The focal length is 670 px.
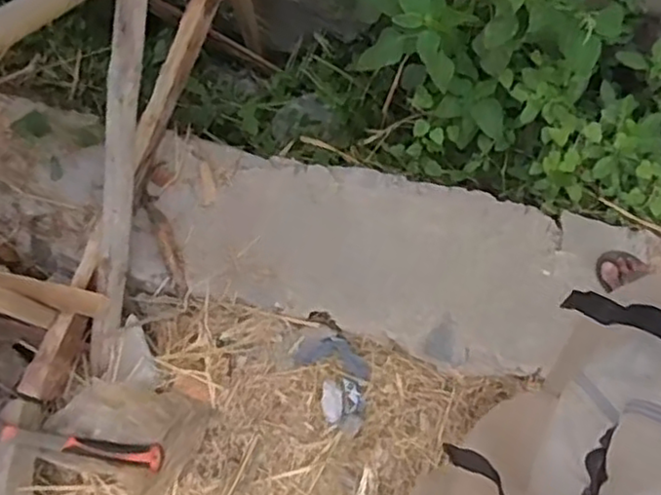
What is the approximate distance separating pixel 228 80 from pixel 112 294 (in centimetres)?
116.3

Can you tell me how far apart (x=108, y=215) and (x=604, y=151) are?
1.081m

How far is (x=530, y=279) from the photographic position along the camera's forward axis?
1.420 metres

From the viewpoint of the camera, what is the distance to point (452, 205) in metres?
1.481

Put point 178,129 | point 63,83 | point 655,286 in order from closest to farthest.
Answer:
point 655,286 < point 178,129 < point 63,83

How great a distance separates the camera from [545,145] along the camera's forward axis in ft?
5.029

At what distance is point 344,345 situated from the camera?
1.452m

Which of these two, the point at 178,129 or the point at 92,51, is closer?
the point at 178,129

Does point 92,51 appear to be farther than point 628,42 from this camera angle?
Yes

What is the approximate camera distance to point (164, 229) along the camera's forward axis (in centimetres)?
151.8

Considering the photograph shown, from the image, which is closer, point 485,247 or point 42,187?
point 485,247

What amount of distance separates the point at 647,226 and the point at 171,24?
1622 millimetres

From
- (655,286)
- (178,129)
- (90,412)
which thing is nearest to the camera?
(655,286)

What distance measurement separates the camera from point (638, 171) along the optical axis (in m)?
1.540

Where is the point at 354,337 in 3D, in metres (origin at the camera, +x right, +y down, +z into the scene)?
(0.054, 0.186, 1.450)

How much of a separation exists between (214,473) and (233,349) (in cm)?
24.0

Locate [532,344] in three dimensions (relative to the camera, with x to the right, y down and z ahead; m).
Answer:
(0.414, 0.195, 1.369)

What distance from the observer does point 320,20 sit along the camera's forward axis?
2.116 metres

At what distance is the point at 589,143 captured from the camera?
1.482 metres

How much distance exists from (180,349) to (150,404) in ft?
0.400

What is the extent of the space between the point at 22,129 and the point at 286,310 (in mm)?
743

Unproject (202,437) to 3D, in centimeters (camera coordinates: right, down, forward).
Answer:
(-25.4, 37.9, 144.3)

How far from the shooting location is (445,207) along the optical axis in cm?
148.1
